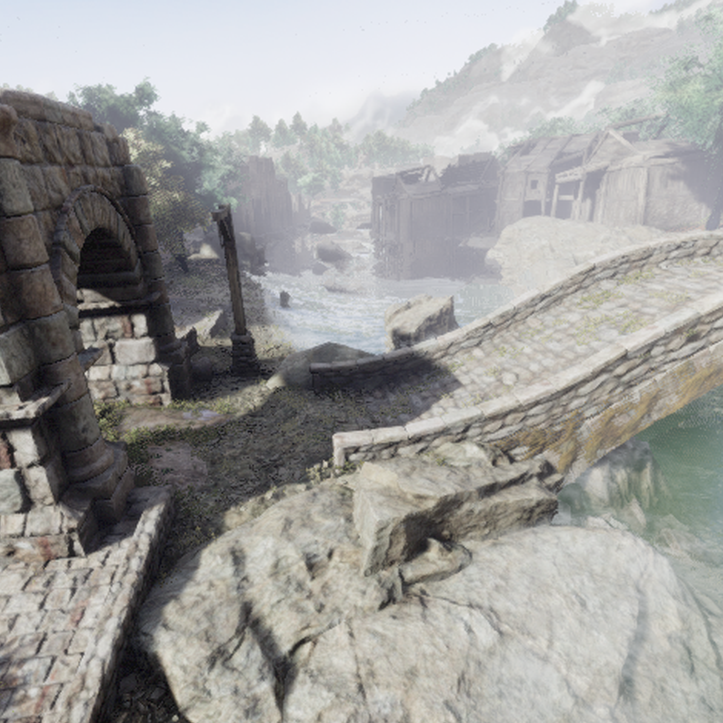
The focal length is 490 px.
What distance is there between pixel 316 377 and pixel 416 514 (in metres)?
5.76

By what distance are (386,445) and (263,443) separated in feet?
9.06

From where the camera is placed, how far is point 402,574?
7199 millimetres

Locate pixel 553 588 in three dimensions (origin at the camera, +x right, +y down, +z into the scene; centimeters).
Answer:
(277, 333, 737)

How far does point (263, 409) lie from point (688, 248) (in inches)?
454

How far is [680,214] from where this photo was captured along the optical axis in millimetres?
41072

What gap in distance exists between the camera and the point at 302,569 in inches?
269

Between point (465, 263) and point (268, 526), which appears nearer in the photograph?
point (268, 526)

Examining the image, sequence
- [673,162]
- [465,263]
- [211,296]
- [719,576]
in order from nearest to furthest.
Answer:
[719,576] < [211,296] < [673,162] < [465,263]

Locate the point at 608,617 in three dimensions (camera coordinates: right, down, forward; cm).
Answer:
(344, 362, 714)

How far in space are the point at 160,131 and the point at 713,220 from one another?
37.5m

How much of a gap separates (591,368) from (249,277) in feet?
108

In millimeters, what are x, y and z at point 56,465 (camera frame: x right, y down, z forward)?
(-4269, 1452, 6484)

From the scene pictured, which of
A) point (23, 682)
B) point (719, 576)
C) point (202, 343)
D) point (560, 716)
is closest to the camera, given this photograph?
point (23, 682)

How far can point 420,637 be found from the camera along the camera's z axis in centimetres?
626

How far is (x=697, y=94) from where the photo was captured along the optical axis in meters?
34.3

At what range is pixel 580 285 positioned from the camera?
43.1 feet

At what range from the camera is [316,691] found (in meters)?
5.45

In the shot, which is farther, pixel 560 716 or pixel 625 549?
pixel 625 549

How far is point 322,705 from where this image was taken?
5.29 metres

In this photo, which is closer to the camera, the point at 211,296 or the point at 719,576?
the point at 719,576

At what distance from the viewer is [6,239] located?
18.8 feet

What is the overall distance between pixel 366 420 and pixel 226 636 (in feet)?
19.3
